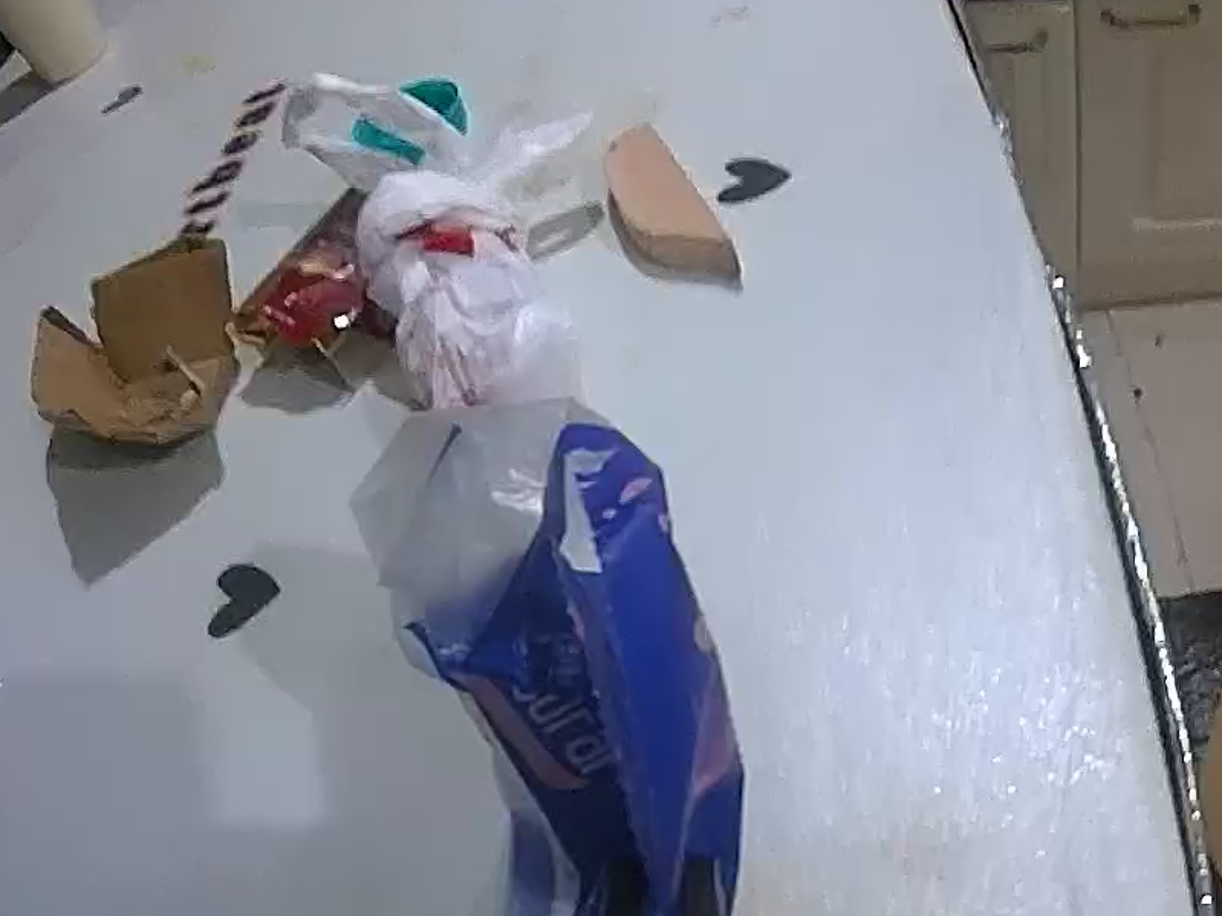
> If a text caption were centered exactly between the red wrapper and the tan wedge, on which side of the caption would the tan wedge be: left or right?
right
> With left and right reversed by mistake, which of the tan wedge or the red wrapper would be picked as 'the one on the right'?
the red wrapper
